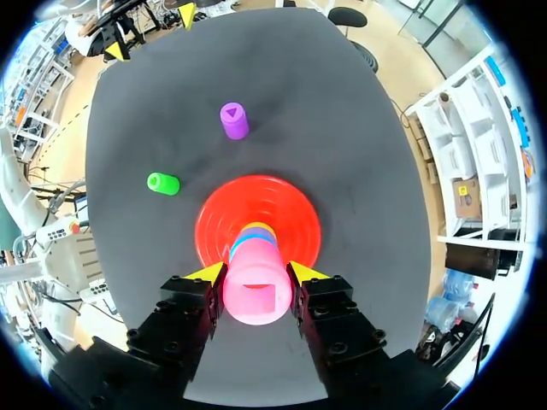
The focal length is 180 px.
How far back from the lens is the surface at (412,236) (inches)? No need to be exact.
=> Estimated at 9 in.
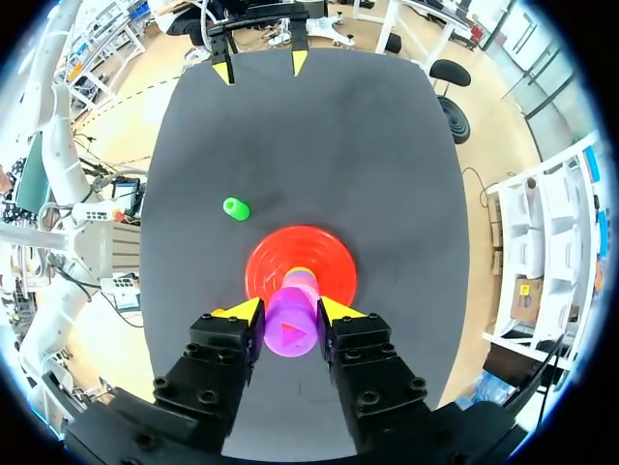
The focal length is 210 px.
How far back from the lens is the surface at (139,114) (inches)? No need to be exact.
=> Estimated at 47 in.
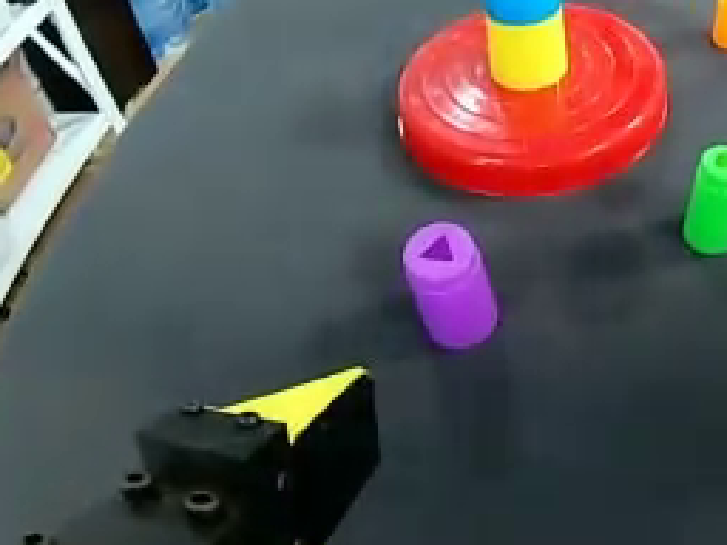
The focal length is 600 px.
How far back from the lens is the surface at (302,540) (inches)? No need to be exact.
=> Estimated at 4 in.
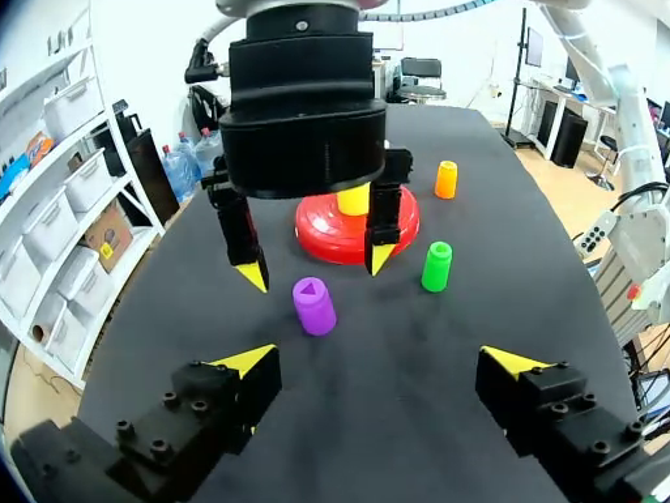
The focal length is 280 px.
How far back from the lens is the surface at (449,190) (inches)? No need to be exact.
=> Estimated at 15 in.
